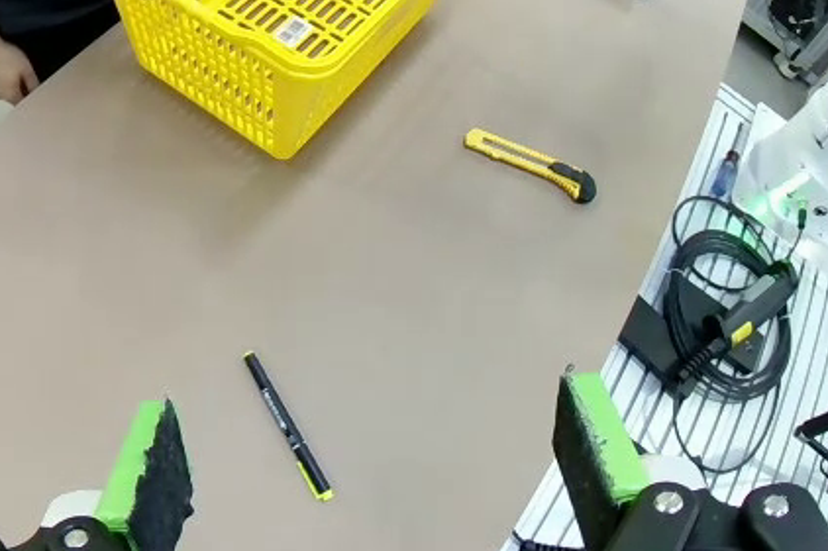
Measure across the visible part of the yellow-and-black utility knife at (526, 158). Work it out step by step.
True size: about 14.3 cm
Edges: (470, 131), (595, 193)
Size in pixels = sqrt((595 - 470)^2 + (193 - 131)^2) = 140 px
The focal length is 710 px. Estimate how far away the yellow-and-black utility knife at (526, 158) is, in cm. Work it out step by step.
Depth = focal length * true size / size in pixels = 710 * 14.3 / 140 = 72.5 cm
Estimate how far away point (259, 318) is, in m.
0.59
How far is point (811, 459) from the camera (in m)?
0.73
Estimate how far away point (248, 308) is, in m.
0.59
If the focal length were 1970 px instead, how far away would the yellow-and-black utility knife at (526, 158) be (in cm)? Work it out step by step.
Depth = focal length * true size / size in pixels = 1970 * 14.3 / 140 = 201.2 cm
